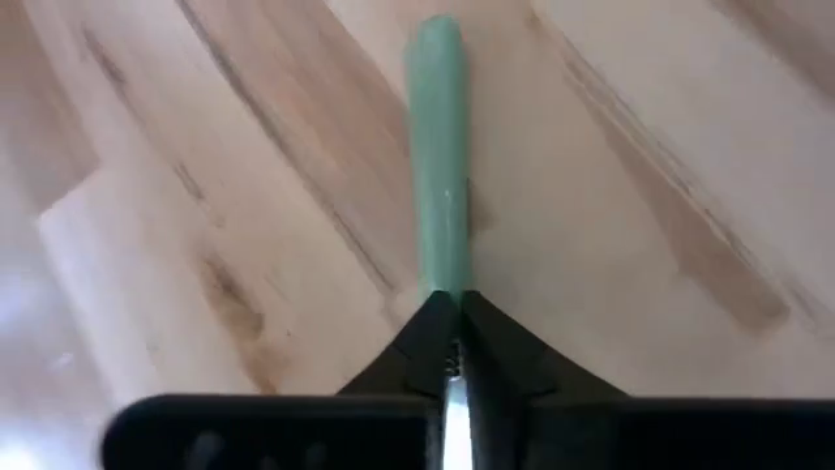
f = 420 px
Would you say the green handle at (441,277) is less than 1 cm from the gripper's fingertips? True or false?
False
